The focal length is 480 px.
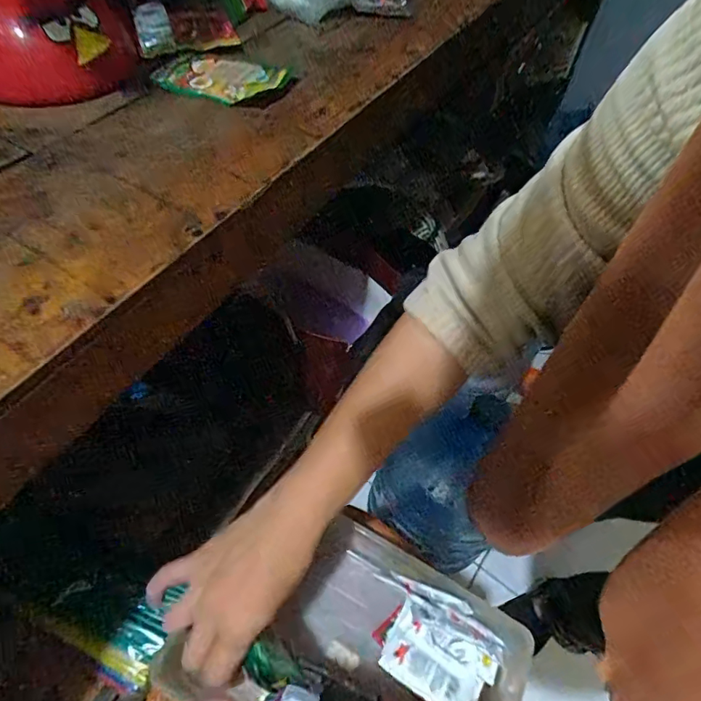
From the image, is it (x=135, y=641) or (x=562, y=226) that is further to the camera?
(x=135, y=641)

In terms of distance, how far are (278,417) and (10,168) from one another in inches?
17.24

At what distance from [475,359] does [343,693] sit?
32.7 centimetres

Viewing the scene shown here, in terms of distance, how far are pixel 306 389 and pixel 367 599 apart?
289 millimetres

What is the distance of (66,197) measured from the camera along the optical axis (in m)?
0.299

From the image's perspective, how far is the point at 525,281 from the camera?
0.310m

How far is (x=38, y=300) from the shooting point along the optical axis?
25.5 cm

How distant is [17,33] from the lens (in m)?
0.356

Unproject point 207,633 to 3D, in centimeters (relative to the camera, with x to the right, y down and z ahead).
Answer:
(-9.5, 18.9, 32.4)

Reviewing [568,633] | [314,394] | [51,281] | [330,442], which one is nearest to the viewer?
[51,281]

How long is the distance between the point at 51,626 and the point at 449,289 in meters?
0.515

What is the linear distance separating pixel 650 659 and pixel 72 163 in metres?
0.570

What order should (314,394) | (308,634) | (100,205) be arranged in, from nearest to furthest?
(100,205), (308,634), (314,394)

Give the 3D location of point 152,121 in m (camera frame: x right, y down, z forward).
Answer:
(-0.141, -0.164, 0.346)

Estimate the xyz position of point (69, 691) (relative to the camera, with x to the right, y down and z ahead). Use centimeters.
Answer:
(-28.5, 34.5, 49.1)

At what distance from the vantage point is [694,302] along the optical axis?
0.680 feet

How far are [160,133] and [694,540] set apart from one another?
44.6 cm

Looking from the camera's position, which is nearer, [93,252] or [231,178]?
[93,252]

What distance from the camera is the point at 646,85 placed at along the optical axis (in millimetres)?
221

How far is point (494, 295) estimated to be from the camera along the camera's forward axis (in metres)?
0.328

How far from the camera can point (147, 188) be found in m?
0.315

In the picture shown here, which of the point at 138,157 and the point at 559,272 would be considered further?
the point at 138,157

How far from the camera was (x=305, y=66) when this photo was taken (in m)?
0.424
